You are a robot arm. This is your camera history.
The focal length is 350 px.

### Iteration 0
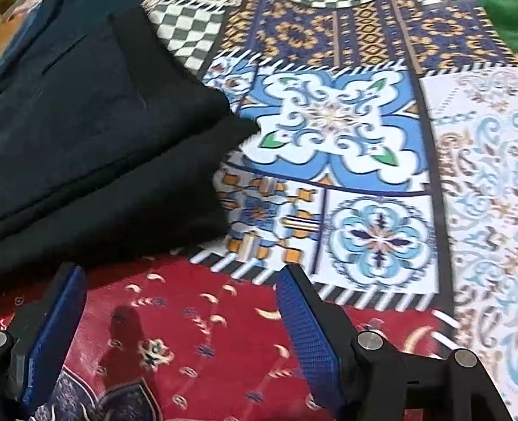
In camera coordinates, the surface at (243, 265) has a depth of 169 mm.
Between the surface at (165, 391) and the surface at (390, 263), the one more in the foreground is the surface at (165, 391).
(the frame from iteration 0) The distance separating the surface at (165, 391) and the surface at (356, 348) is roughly 83 mm.

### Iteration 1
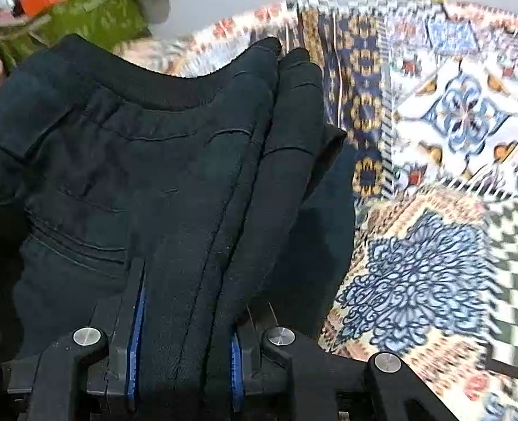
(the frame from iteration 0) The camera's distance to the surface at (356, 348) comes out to 79 mm.
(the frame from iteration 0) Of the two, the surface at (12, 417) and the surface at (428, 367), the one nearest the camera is the surface at (12, 417).
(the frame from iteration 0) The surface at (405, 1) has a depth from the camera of 306 mm.
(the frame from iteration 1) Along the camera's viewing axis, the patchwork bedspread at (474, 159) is 312 mm out.
